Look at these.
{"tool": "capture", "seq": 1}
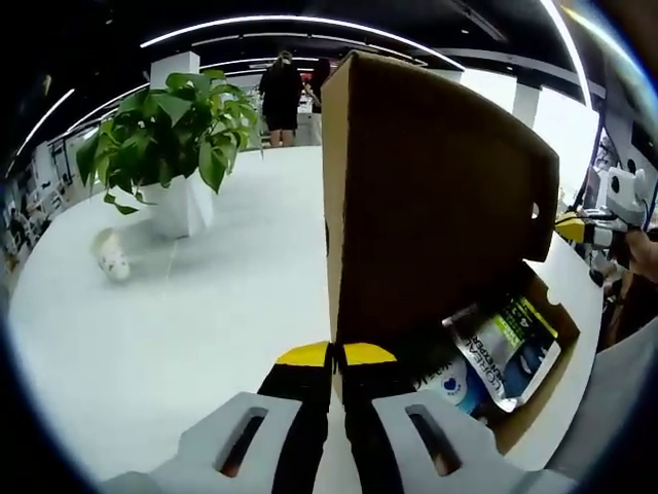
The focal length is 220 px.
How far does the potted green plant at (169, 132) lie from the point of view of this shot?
approximately 20.6 cm

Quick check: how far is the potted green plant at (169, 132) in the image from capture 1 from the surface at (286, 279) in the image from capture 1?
approximately 27.9 cm

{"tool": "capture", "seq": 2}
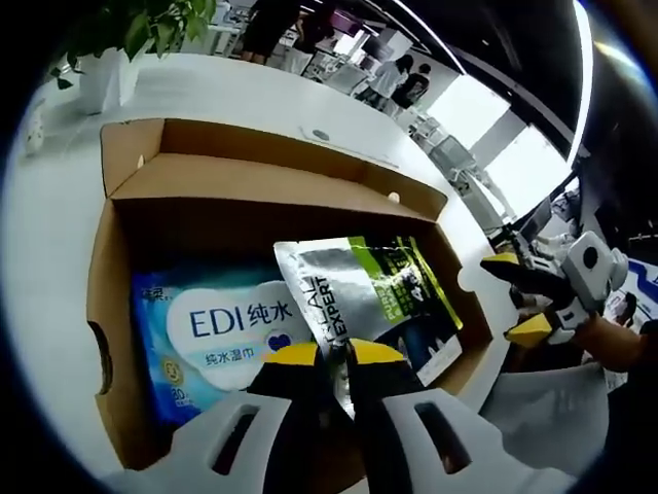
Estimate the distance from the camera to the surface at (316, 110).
approximately 51.0 cm

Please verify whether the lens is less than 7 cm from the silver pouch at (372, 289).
no

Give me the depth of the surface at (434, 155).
approximately 290.4 cm

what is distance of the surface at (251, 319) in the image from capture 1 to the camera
approximately 24.6 cm

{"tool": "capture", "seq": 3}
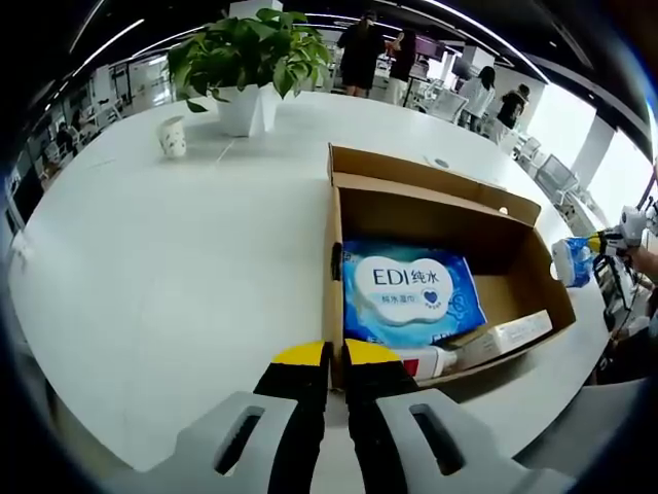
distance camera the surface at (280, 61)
approximately 25.7 cm

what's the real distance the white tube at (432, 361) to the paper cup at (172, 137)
approximately 54.4 cm

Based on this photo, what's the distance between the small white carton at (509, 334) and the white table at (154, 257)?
approximately 40.2 cm

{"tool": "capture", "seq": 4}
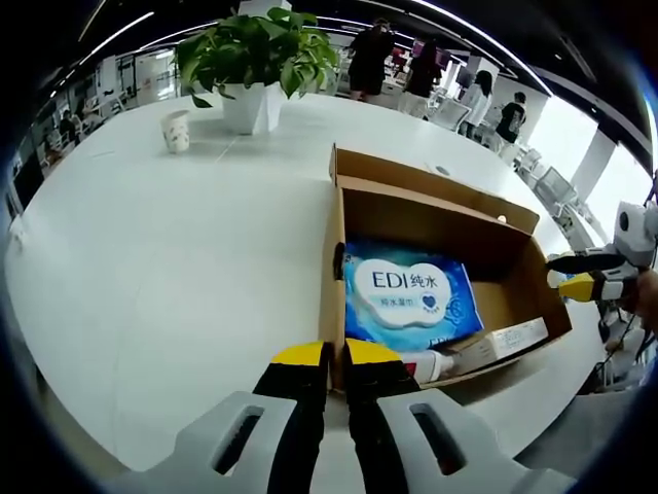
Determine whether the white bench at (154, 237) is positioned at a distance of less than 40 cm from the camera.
yes

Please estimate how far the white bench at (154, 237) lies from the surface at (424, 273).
approximately 34.1 cm

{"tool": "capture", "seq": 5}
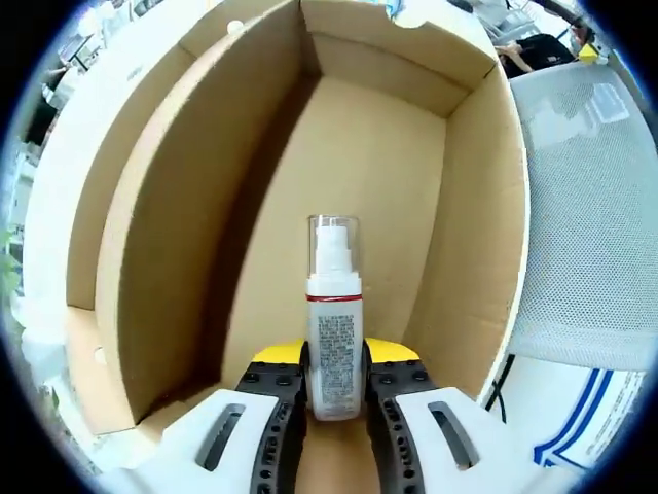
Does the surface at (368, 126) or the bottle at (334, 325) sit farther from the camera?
the surface at (368, 126)

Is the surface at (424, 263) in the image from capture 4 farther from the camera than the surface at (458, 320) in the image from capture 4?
yes

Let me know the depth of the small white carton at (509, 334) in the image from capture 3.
approximately 13.6 cm

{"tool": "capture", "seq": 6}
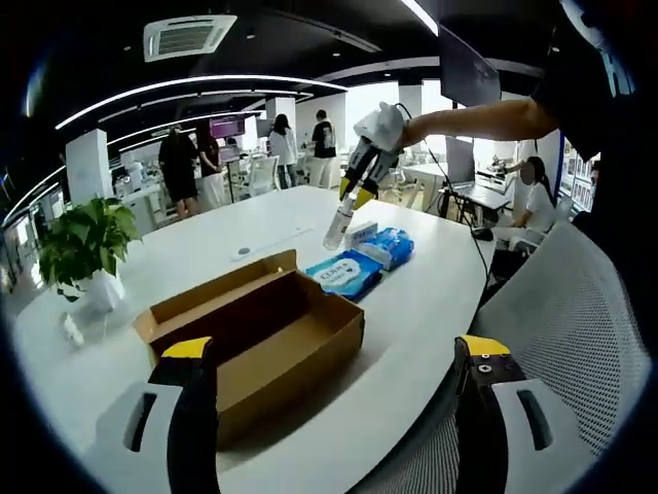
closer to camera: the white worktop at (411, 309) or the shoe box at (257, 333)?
the shoe box

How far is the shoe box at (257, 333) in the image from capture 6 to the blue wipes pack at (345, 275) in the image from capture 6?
approximately 21.2 cm

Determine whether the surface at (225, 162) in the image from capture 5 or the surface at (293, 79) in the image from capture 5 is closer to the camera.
the surface at (225, 162) in the image from capture 5

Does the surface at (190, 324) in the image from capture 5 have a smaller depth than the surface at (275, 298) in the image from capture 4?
yes

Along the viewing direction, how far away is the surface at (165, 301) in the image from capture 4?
approximately 17.0 cm

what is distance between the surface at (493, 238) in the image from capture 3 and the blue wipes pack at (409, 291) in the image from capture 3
approximately 14.9 cm

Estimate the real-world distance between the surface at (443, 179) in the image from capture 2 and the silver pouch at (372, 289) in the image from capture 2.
approximately 85.7 cm

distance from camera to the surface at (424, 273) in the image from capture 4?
approximately 22.0 cm

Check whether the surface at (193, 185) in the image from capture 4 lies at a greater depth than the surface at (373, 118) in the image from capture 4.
no

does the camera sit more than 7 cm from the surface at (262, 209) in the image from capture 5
yes

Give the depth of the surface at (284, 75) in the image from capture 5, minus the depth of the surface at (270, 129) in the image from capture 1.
-221.9 cm

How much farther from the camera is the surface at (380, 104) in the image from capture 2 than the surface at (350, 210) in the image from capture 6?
285.5 cm

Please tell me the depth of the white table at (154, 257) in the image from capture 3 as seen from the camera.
approximately 20.6 cm

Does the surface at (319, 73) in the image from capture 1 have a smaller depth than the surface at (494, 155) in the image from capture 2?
yes

